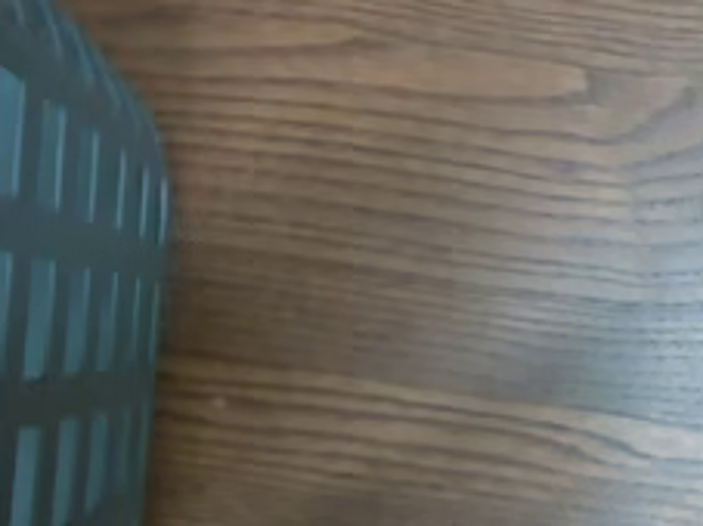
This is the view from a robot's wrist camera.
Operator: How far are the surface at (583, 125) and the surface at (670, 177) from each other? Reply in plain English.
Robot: 3.6 centimeters
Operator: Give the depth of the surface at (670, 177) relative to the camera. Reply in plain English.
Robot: Maybe 34.7 centimeters.
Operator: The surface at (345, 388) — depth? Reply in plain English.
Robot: About 36.0 centimeters from the camera.
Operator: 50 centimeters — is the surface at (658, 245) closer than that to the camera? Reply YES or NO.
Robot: YES
